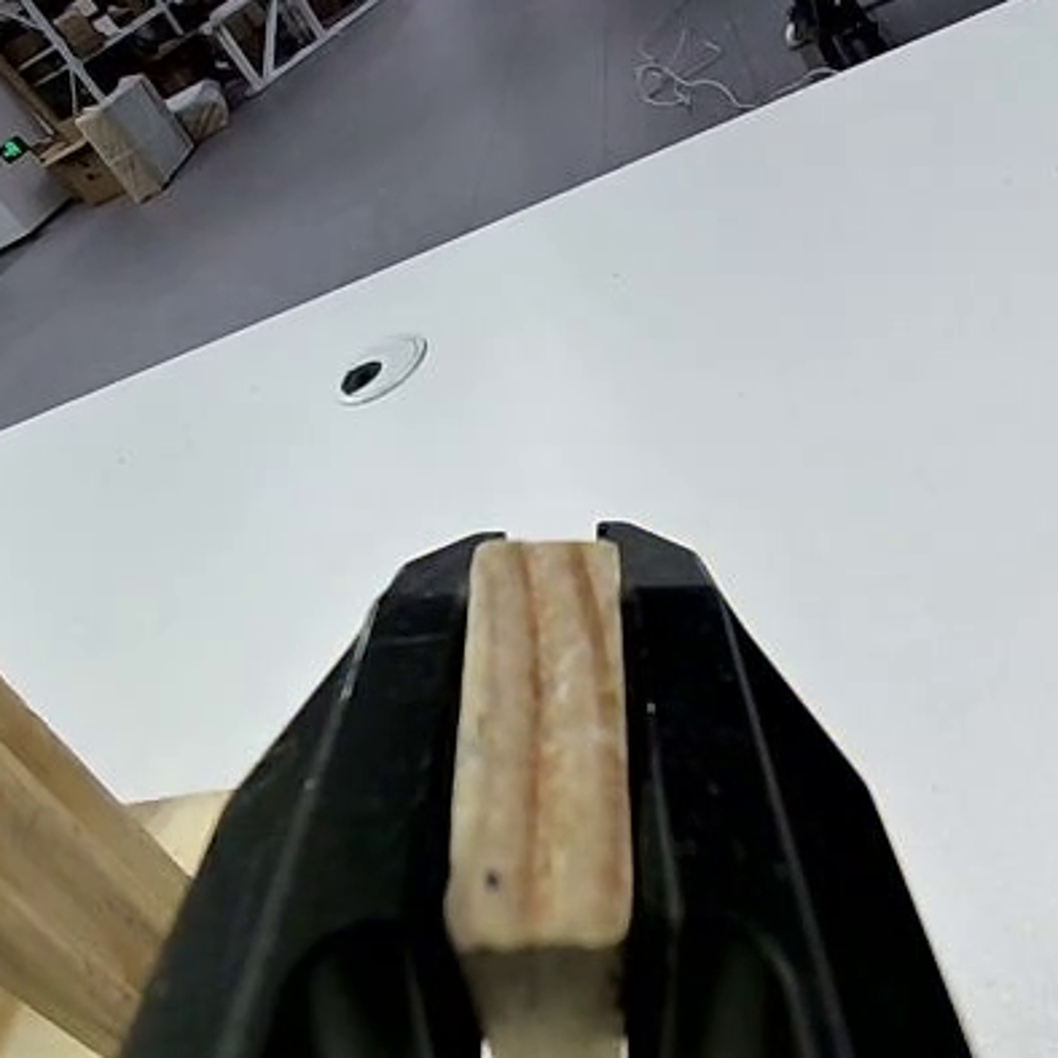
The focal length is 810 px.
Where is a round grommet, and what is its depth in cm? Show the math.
Pixel: (390, 361)
Opposite edges: (343, 398), (422, 339)
Apparent size = sqrt((422 - 343)^2 + (398 - 339)^2) = 99 px
Real size: about 5.6 cm
Distance = focal length * real size / apparent size = 810 * 5.6 / 99 = 45.8 cm
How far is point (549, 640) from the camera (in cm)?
6.9
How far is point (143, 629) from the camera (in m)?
0.383
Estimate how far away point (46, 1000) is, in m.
0.175
